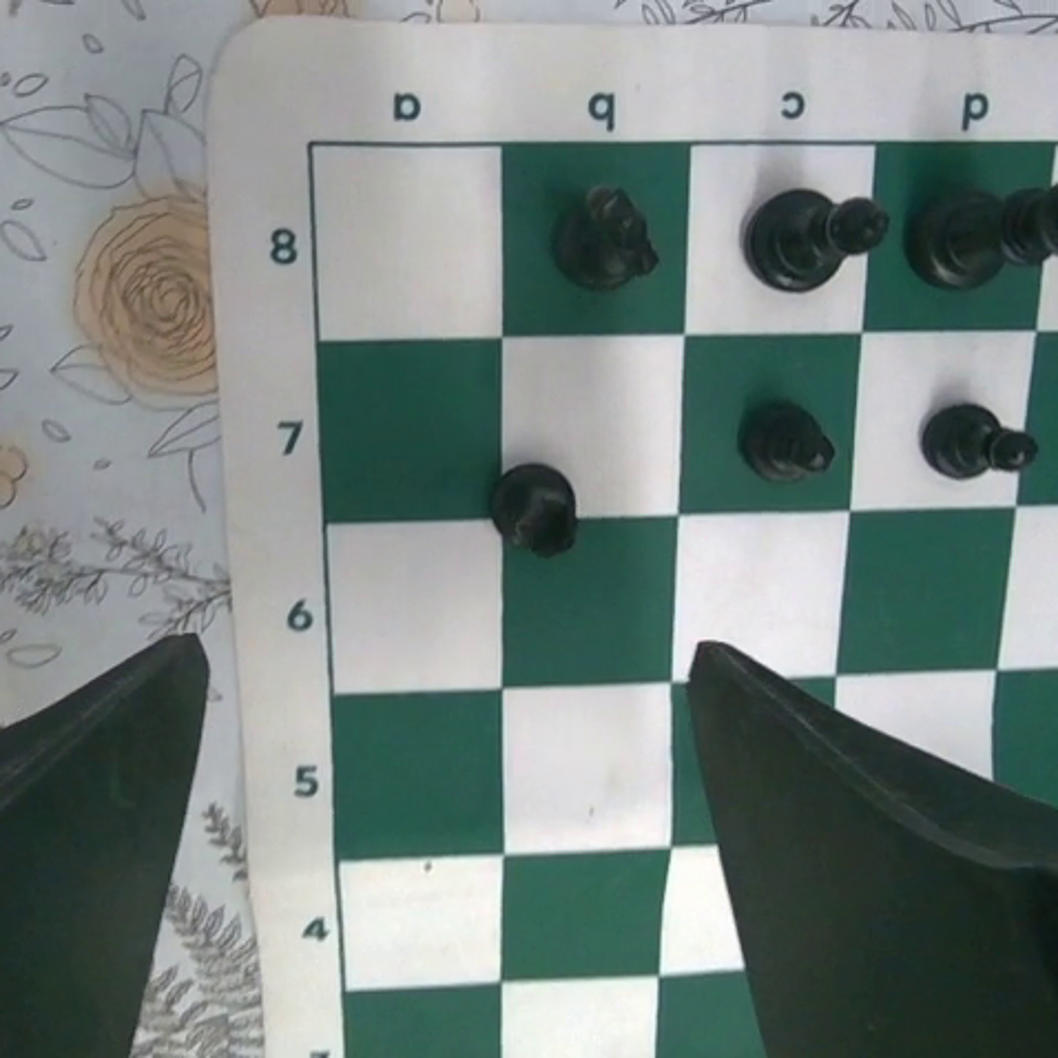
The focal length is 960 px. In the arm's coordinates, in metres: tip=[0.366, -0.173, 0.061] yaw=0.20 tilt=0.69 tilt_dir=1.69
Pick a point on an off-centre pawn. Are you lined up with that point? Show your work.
Off-centre pawn: pixel (538, 507)
Where the gripper would land if lowered straight down: (436, 585)
Gap right in the picture ≈ 0.020 m
Gap up in the picture ≈ 0.017 m
Picture right, in the arm's axes = (cos(yaw), sin(yaw)) = (cos(0.20), sin(0.20)) = (0.980, 0.199)
Picture up, in the arm's axes = (-sin(yaw), cos(yaw)) = (-0.199, 0.980)
Move = gap right × picture right + gap up × picture up = 0.020 × (0.980, 0.199) + 0.017 × (-0.199, 0.980) = (0.016, 0.021) m
Target = tip + move = (0.366, -0.173) + (0.016, 0.021) = (0.382, -0.152) m
Length of the move = √(0.016² + 0.021²) = 0.026 m
Lined up (within 0.02 m)? 0.026 ≥ 0.02, so no
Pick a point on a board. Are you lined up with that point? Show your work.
Board: pixel (939, 589)
Where the gripper would land if lowered straight down: (436, 585)
Gap right in the picture ≈ 0.110 m
Gap up in the picture ≈ -0.002 m
Picture right, in the arm's axes = (cos(yaw), sin(yaw)) = (cos(0.20), sin(0.20)) = (0.980, 0.199)
Picture up, in the arm's axes = (-sin(yaw), cos(yaw)) = (-0.199, 0.980)
Move = gap right × picture right + gap up × picture up = 0.110 × (0.980, 0.199) + (-0.002) × (-0.199, 0.980) = (0.108, 0.020) m
Target = tip + move = (0.366, -0.173) + (0.108, 0.020) = (0.474, -0.153) m
Length of the move = √(0.108² + 0.020²) = 0.110 m
Lined up (within 0.02 m)? 0.110 ≥ 0.02, so no
